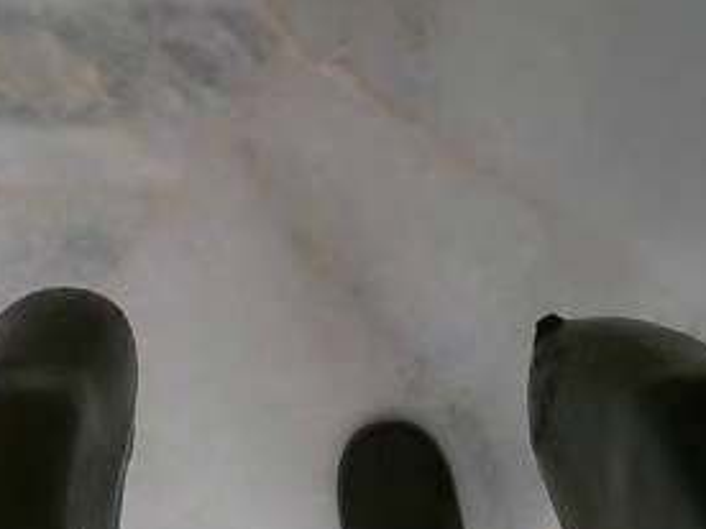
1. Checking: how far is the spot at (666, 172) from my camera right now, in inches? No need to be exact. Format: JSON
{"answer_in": 26}
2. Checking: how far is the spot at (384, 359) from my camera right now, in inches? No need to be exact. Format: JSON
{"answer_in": 25}
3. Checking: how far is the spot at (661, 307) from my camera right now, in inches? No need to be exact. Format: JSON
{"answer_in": 25}
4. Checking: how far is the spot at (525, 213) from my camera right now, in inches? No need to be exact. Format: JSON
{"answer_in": 25}
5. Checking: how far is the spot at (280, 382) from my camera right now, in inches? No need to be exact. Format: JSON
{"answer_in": 25}
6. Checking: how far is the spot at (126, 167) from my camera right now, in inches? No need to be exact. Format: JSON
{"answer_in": 25}
